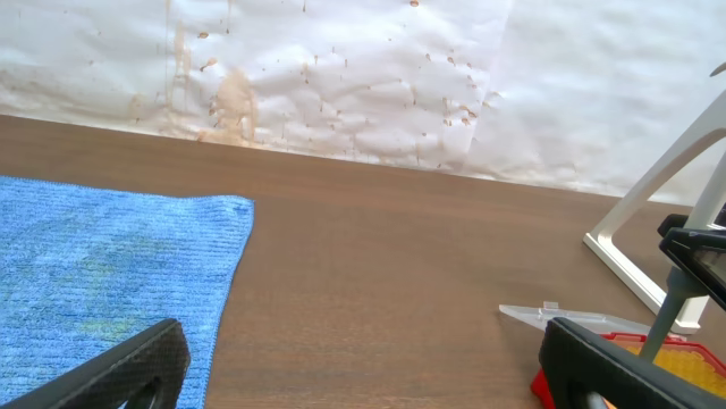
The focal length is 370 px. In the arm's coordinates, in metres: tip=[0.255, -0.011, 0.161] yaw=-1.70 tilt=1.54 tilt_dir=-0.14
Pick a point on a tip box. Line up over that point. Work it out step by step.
Tip box: pixel (681, 362)
Going straight down, the gripper lands: below the picture
Offset right in the picture ≈ 0.257 m
Offset up in the picture ≈ 0.128 m
Picture right, in the arm's axes = (cos(yaw), sin(yaw)) = (cos(-1.70), sin(-1.70)) = (-0.129, -0.992)
Picture up, in the arm's axes = (-sin(yaw), cos(yaw)) = (0.992, -0.129)
Move = offset right × picture right + offset up × picture up = 0.257 × (-0.129, -0.992) + 0.128 × (0.992, -0.129) = (0.094, -0.271) m
Goal = tip + move = (0.255, -0.011) + (0.094, -0.271) = (0.349, -0.282) m
Length of the move = √(0.094² + (-0.271)²) = 0.287 m
Lined up before moving (within 0.02 m)? 0.287 ≥ 0.02, so no
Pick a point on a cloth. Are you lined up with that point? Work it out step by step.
Cloth: pixel (102, 283)
Going straight down, the gripper lands: below the picture
Offset right in the picture ≈ -0.197 m
Offset up in the picture ≈ 0.157 m
Picture right, in the arm's axes = (cos(yaw), sin(yaw)) = (cos(-1.70), sin(-1.70)) = (-0.129, -0.992)
Picture up, in the arm's axes = (-sin(yaw), cos(yaw)) = (0.992, -0.129)
Move = offset right × picture right + offset up × picture up = -0.197 × (-0.129, -0.992) + 0.157 × (0.992, -0.129) = (0.181, 0.175) m
Goal = tip + move = (0.255, -0.011) + (0.181, 0.175) = (0.436, 0.164) m
Length of the move = √(0.181² + 0.175²) = 0.252 m
Lined up (within 0.02 m)? 0.252 ≥ 0.02, so no
